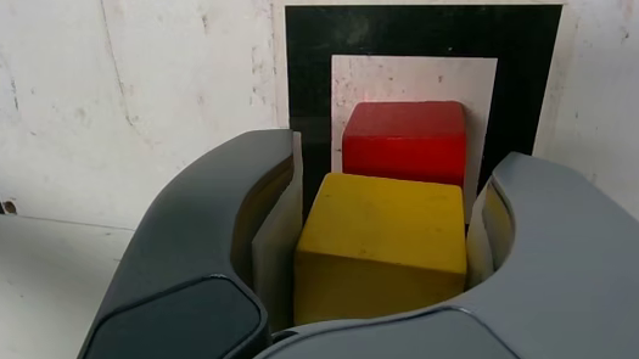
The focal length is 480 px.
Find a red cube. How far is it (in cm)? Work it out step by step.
Pixel: (408, 140)
Opposite edges: (344, 135), (465, 144)
Span in the image = √((465 - 344)² + (144 - 135)²) = 121 px
Physical span ≈ 3.9 cm
Depth = focal length · physical span / span in the image = 480 · 3.9 / 121 = 15.5 cm
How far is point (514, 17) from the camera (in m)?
0.165
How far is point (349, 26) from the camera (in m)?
0.180
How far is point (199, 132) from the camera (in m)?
0.216
